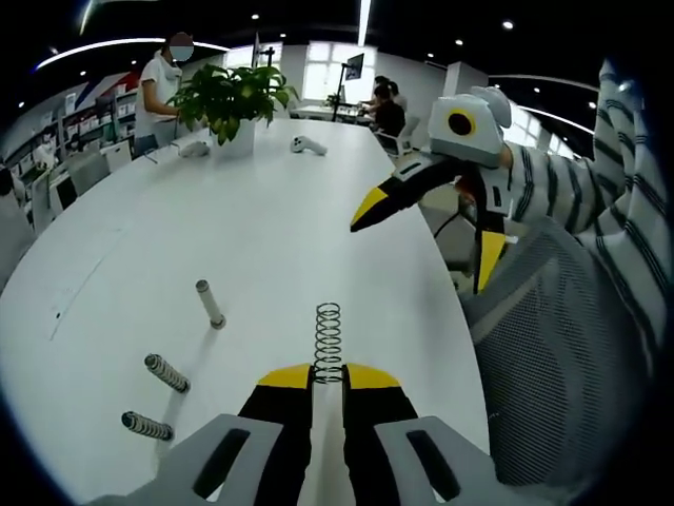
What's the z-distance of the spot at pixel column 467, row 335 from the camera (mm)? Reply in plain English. 223 millimetres.
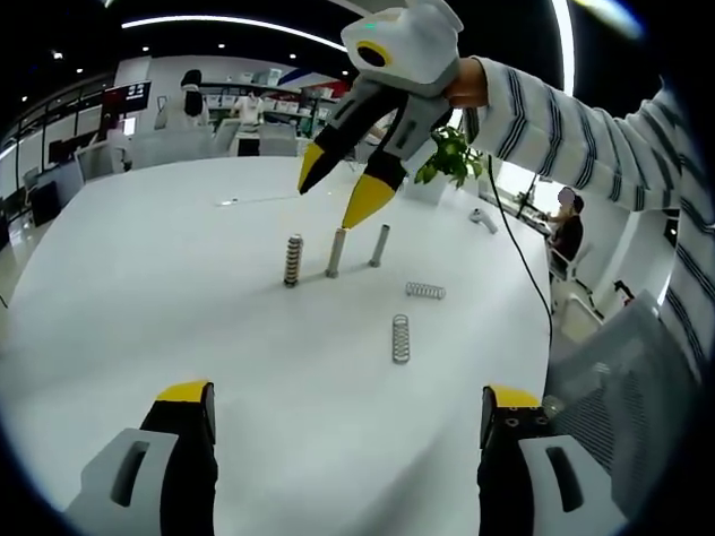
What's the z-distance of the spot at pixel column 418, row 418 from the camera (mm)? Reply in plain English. 151 millimetres.
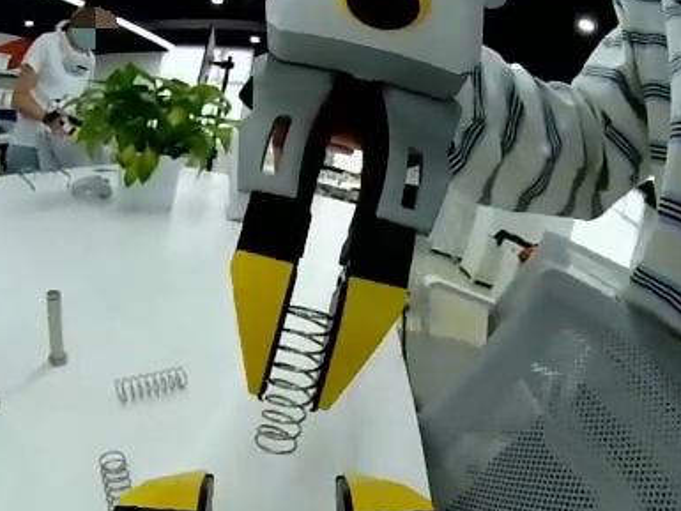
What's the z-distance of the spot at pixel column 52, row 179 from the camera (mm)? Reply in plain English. 919 millimetres.
